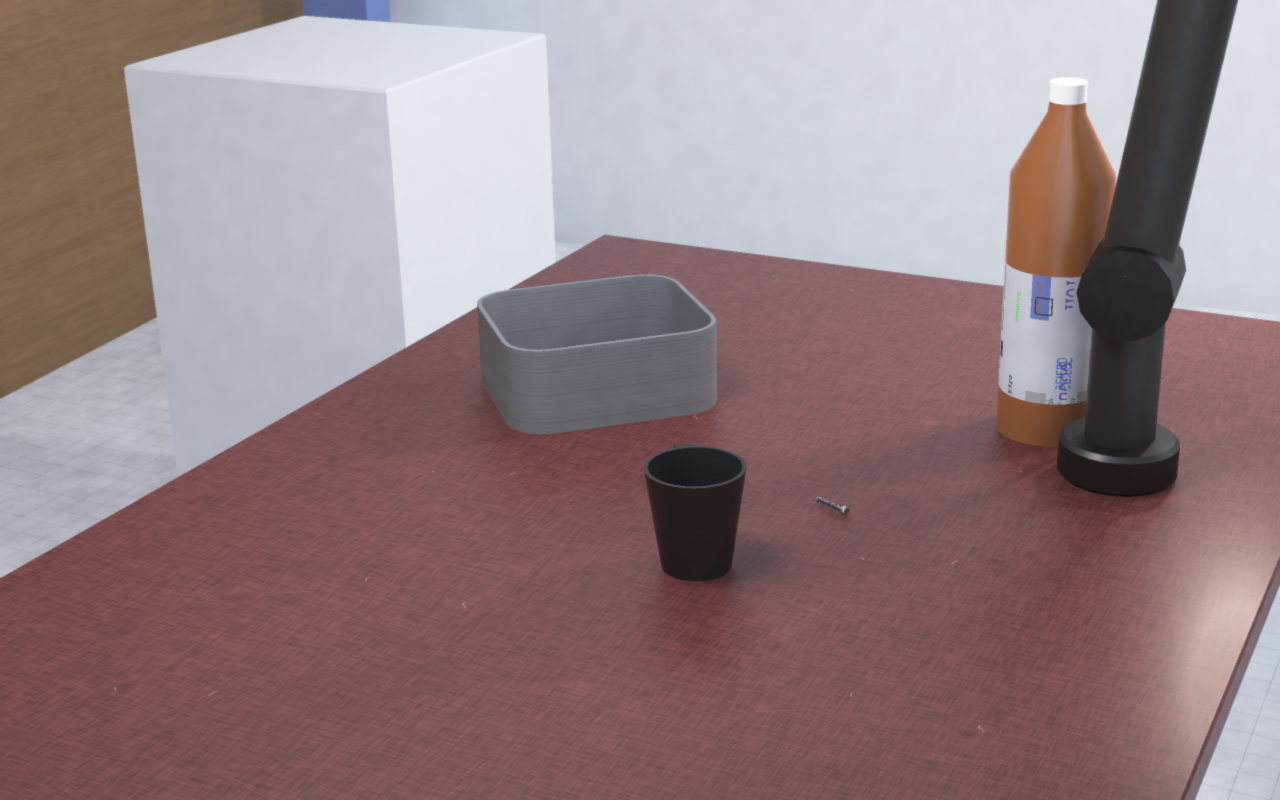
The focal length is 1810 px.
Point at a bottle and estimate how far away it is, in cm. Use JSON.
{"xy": [1050, 269], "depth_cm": 151.6}
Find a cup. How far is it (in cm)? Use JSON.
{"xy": [697, 511], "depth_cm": 132.9}
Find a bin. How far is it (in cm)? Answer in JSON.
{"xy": [597, 369], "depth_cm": 161.9}
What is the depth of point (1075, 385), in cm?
155.5
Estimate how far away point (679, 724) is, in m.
1.178
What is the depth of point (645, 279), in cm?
179.0
